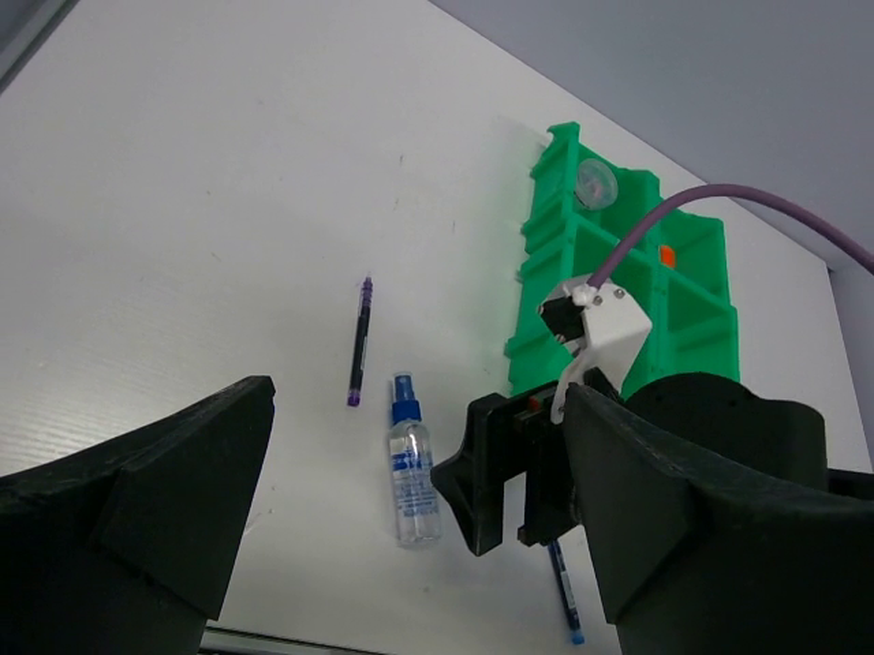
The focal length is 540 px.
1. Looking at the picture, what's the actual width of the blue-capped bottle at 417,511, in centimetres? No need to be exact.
3
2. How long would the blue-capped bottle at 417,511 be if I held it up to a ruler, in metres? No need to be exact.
0.13
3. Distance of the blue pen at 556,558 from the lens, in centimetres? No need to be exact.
46
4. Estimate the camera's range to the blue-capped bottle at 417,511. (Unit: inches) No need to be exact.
16
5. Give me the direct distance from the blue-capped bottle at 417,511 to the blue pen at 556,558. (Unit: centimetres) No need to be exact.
15
